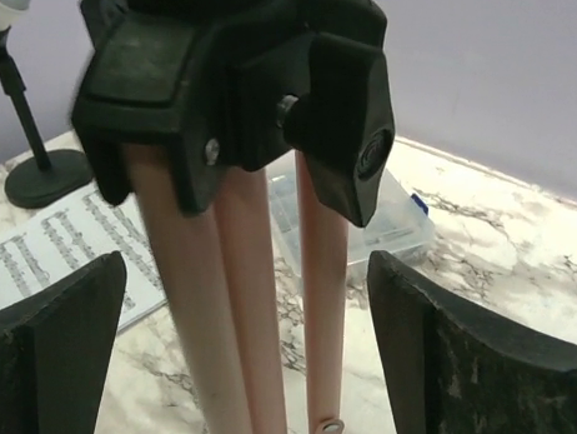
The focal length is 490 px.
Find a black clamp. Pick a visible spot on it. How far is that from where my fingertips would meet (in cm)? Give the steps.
Where the fingertips would meet: pixel (243, 264), depth ≈ 14.9 cm
Black clamp: pixel (251, 68), depth ≈ 10.0 cm
Forward = object depth - fingertip depth = 10.0 - 14.9 = -4.9 cm
Right of the fingertips ≈ 0.4 cm
Down from the fingertips ≈ -4.6 cm
Distance = √(forward² + right² + down²) = √((-4.9)² + 0.4² + (-4.6)²) = 6.7 cm
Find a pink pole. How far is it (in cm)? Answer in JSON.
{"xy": [240, 205], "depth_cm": 12.2}
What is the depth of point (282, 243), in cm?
44.9
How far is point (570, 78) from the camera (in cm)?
46.9
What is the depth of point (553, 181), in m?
0.528
